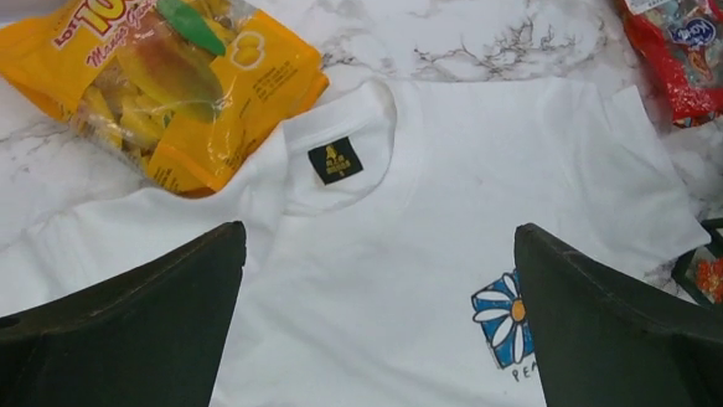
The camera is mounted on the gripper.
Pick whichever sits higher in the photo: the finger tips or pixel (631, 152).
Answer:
pixel (631, 152)
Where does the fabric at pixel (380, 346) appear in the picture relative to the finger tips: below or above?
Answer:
below
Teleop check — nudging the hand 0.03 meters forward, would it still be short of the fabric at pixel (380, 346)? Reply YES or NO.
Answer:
YES
